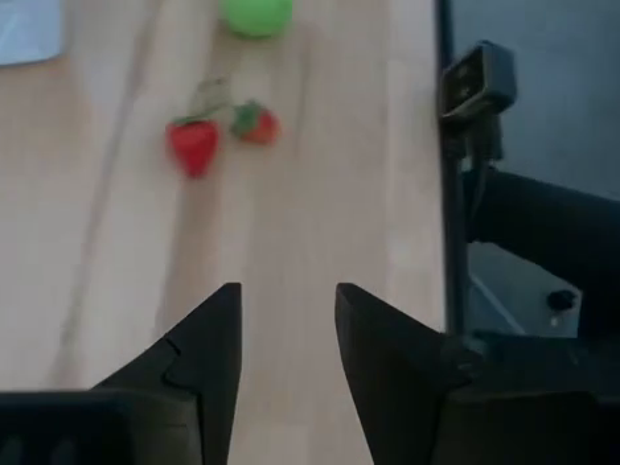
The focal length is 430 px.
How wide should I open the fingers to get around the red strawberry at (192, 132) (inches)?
1.0 inches

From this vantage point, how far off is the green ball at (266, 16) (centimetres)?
28.5 centimetres

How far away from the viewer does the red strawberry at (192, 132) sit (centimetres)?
24.7 centimetres

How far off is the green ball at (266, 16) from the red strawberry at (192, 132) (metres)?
0.104 metres

